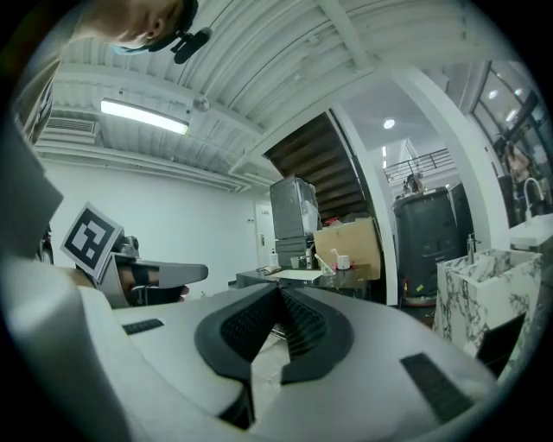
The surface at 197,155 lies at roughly 2.15 m from the camera.
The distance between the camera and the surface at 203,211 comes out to 2.51 m.
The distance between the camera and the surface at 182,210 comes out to 2.21 m.
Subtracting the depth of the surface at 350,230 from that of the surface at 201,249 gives 1.37 m.
